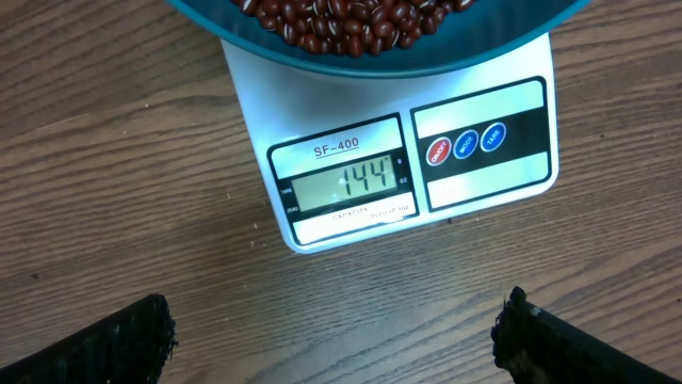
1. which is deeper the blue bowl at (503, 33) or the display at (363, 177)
The display lies farther out.
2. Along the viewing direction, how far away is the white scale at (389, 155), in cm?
It's 17.6 centimeters away.
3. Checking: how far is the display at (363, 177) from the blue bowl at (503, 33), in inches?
3.8 inches or so.
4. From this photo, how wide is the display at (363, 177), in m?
Something like 0.017 meters.
